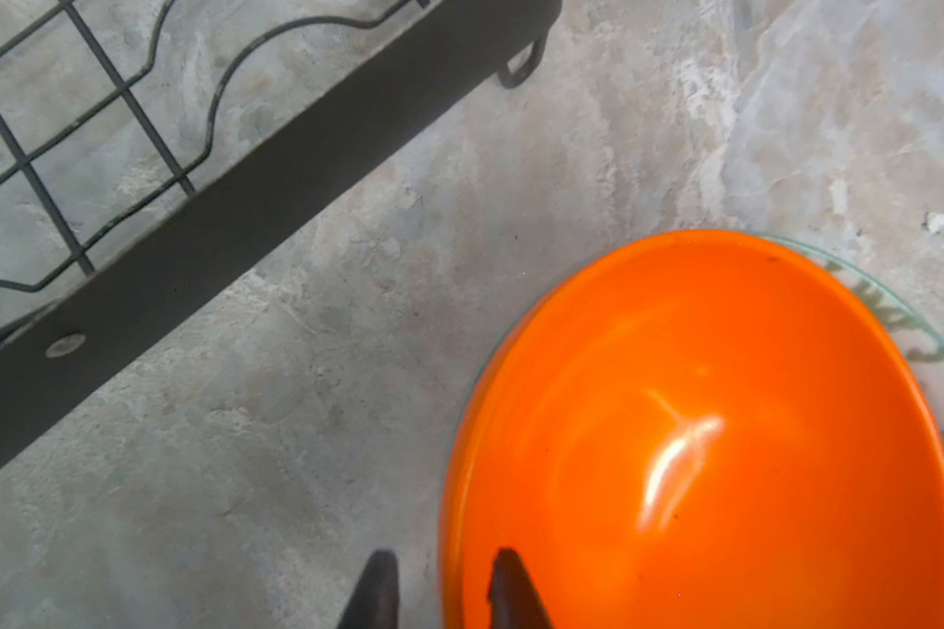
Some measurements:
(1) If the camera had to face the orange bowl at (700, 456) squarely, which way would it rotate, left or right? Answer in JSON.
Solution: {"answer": "right"}
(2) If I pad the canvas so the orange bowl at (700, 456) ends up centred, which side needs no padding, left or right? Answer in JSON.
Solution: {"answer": "left"}
